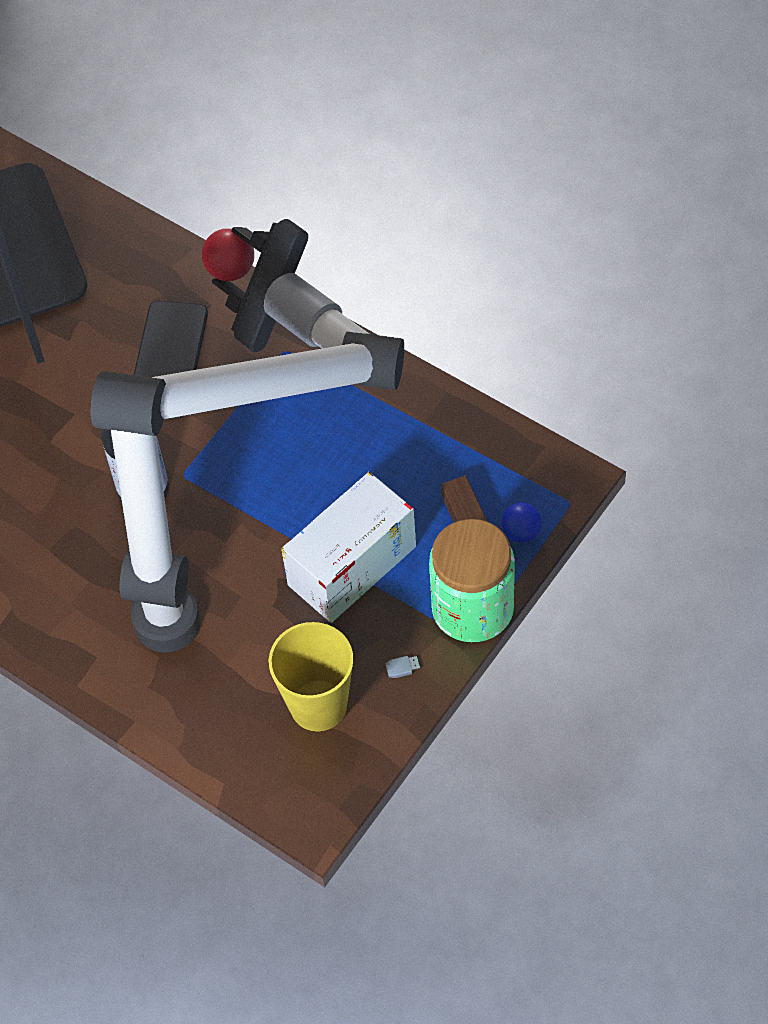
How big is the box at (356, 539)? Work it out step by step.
Actual size ~ 15.1 cm
Edge pixels: (297, 593), (402, 499)
Size in the image = sqrt((402 - 297)**2 + (593 - 499)**2) = 141 px
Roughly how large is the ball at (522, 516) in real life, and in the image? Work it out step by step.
Actual size ~ 4.1 cm
Edge pixels: (522, 503), (522, 542)
Size in the image = 542 - 503 = 39 px
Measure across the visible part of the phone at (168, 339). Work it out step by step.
Actual size ~ 6.9 cm
Edge pixels: (143, 334), (200, 346)
Size in the image = sqrt((200 - 143)**2 + (346 - 334)**2) = 58 px
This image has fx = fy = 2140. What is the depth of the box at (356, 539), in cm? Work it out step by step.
Depth = focal length * actual size / size in the image = 2140 * 15.1 / 141 = 229.2 cm
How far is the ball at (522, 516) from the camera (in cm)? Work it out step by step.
Depth = focal length * actual size / size in the image = 2140 * 4.1 / 39 = 225.0 cm
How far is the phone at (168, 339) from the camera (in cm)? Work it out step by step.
Depth = focal length * actual size / size in the image = 2140 * 6.9 / 58 = 254.6 cm
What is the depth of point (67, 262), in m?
2.512
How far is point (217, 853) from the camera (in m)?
2.821
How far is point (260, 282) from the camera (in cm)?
226.1
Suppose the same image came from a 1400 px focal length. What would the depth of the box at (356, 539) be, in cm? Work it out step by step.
Depth = focal length * actual size / size in the image = 1400 * 15.1 / 141 = 149.9 cm
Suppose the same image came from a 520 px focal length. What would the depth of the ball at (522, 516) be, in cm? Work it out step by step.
Depth = focal length * actual size / size in the image = 520 * 4.1 / 39 = 54.7 cm
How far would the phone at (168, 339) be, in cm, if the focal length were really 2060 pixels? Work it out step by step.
Depth = focal length * actual size / size in the image = 2060 * 6.9 / 58 = 245.1 cm
